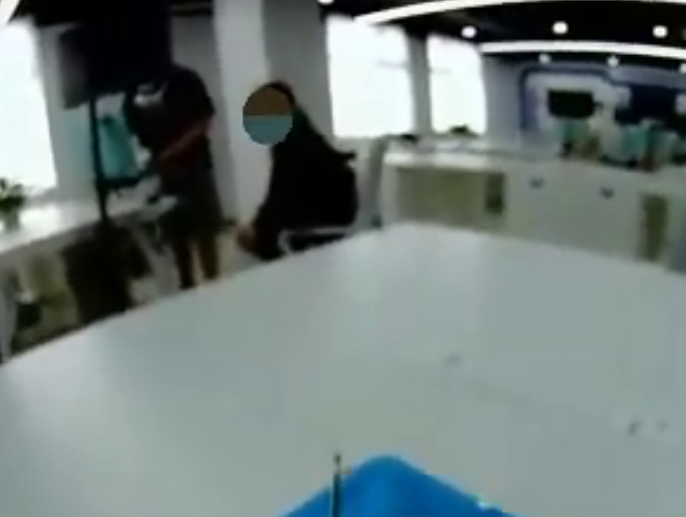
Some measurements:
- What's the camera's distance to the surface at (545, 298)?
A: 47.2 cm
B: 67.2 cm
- B
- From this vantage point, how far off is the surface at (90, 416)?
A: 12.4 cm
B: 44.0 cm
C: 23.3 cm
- B
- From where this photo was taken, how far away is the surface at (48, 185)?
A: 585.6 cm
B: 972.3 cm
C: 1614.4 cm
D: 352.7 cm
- D
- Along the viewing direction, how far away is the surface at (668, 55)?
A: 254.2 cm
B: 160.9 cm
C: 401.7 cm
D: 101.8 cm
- C
